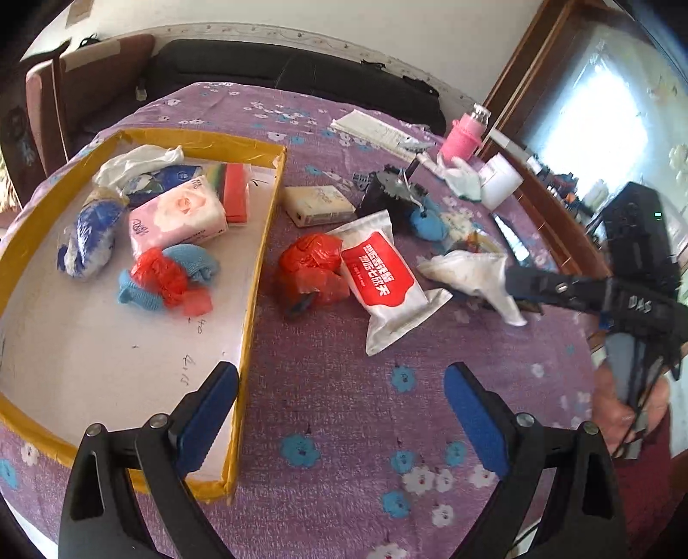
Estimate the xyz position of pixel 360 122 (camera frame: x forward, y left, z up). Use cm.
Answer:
(52.2, -4.1, 38.4)

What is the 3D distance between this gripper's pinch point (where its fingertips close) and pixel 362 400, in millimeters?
59

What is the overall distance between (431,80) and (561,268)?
145.1 cm

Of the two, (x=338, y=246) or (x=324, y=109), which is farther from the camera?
(x=324, y=109)

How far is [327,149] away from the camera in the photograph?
0.379 meters

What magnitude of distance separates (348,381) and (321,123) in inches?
19.62

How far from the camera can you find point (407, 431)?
165 millimetres

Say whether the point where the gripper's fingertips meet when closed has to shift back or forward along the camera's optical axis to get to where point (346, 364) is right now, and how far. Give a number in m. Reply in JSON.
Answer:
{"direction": "forward", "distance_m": 0.052}

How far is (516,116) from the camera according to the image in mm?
1058

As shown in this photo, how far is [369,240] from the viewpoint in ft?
0.673

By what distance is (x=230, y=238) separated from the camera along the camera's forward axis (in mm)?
207

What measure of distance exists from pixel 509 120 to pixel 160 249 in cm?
174.6

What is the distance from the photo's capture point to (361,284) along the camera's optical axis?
0.188m

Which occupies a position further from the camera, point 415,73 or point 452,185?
point 415,73

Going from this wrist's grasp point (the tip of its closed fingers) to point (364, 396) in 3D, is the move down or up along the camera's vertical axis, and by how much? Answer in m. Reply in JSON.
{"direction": "down", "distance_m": 0.039}

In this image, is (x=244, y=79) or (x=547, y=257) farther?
(x=244, y=79)

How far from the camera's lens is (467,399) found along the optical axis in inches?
3.46

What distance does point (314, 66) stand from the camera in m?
1.066

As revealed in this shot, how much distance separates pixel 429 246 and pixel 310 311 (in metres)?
0.186

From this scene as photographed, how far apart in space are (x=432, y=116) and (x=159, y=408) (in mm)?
1821

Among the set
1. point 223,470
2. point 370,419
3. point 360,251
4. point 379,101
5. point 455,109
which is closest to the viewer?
point 223,470

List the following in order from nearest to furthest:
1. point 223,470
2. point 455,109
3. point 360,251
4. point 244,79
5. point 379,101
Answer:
point 223,470, point 360,251, point 244,79, point 379,101, point 455,109

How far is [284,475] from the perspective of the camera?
123mm

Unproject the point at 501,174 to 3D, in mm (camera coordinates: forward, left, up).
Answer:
(427, -320, 231)

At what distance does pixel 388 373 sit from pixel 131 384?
0.591 ft

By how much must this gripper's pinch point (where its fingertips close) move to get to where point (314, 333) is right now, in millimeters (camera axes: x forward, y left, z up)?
(59, 20, 3)

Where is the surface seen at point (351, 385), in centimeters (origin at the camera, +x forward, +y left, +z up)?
(17.4, -0.6, -6.7)
